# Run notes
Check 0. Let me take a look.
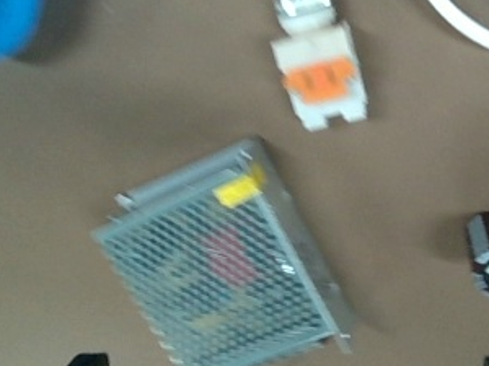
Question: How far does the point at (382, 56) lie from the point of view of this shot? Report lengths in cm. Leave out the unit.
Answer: 32.6

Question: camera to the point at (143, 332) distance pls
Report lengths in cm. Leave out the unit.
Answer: 42.8

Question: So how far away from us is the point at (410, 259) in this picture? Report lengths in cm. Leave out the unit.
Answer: 36.4

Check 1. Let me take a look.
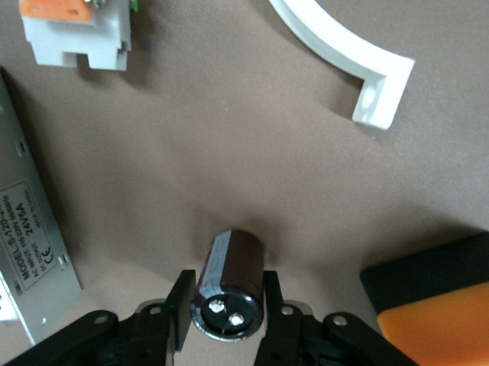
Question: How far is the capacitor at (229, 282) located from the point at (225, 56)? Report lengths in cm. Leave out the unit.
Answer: 9.5

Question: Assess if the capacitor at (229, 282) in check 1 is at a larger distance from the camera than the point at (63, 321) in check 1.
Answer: Nope.

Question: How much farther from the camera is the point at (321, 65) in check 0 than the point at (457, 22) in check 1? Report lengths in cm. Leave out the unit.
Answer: 18.9

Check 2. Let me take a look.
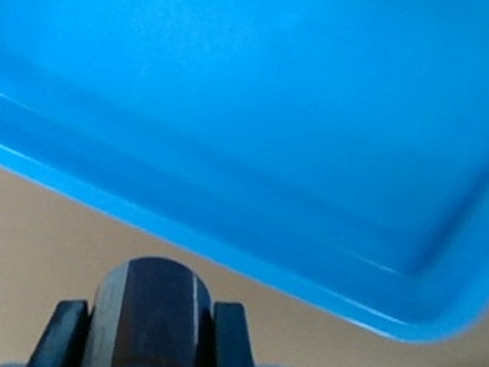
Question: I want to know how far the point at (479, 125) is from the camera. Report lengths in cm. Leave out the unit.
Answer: 35.4

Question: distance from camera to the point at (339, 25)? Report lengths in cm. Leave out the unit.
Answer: 32.9

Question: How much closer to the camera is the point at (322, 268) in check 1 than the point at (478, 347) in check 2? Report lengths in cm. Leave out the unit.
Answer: 26.7

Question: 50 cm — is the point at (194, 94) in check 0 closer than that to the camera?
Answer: Yep.

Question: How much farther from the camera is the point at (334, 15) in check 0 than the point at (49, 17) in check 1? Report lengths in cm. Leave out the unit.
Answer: 22.0

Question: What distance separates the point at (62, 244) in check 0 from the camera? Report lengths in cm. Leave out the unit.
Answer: 41.7

